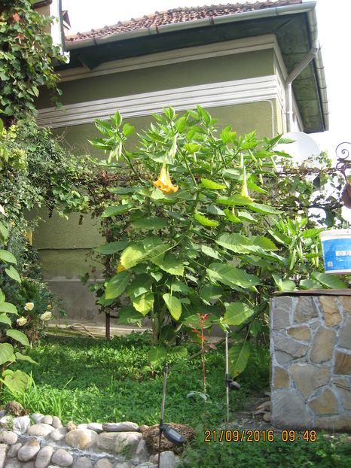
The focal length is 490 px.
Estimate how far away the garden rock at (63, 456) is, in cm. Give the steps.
Edge pixels: (51, 458), (73, 458)
Actual size ≈ 13.7 cm
Size in pixels = 73 - 51 = 22 px
Distance from the camera = focal length × actual size / size in pixels = 490 × 13.7 / 22 = 305.1 cm
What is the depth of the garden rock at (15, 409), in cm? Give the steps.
Edge pixels: (5, 404), (25, 413)
Actual size ≈ 15.4 cm
Size in pixels = √((25 - 5)² + (413 - 404)²) = 22 px
Distance from the camera = focal length × actual size / size in pixels = 490 × 15.4 / 22 = 343.0 cm
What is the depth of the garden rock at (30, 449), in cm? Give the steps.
Edge pixels: (18, 460), (39, 442)
Actual size ≈ 17.6 cm
Size in pixels = √((39 - 18)² + (460 - 442)²) = 28 px
Distance from the camera = focal length × actual size / size in pixels = 490 × 17.6 / 28 = 308.0 cm
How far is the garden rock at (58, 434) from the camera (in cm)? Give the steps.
Edge pixels: (49, 435), (65, 435)
Actual size ≈ 10.1 cm
Size in pixels = 65 - 49 = 16 px
Distance from the camera = focal length × actual size / size in pixels = 490 × 10.1 / 16 = 309.3 cm
